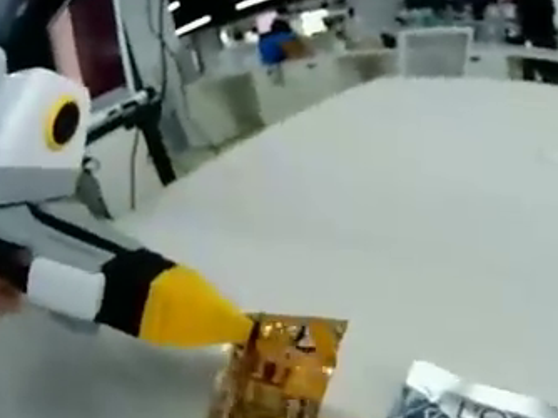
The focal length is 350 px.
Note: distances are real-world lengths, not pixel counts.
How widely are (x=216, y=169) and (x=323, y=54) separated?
225.7cm

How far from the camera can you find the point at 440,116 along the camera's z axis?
1.628 feet

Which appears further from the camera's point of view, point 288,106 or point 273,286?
point 288,106

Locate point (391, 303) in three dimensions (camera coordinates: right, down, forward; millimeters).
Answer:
(63, 52, 186)

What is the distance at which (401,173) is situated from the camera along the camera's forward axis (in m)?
0.336

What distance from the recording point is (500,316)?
0.153 m

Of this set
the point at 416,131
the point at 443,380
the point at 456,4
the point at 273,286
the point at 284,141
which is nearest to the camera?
the point at 443,380

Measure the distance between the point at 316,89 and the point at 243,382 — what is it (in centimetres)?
252.2

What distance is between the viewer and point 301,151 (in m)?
0.466

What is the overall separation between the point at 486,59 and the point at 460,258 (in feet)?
6.951

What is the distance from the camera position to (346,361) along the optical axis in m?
0.157

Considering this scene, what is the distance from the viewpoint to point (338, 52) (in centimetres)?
236.0

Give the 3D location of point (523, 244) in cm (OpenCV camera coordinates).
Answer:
(16.4, 1.9, 19.6)

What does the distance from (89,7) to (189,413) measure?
60.1 centimetres

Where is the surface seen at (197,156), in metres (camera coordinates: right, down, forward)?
(-0.810, -0.539, 3.465)

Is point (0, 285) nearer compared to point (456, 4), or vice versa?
point (0, 285)

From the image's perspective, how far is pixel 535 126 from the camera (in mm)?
398

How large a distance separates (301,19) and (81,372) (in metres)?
5.011

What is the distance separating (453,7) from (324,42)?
2.172 meters

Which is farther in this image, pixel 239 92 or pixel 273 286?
pixel 239 92

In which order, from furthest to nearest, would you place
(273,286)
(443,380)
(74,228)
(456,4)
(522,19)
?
1. (456,4)
2. (522,19)
3. (273,286)
4. (74,228)
5. (443,380)

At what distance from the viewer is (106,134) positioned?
486 mm

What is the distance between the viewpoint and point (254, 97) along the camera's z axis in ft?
9.664
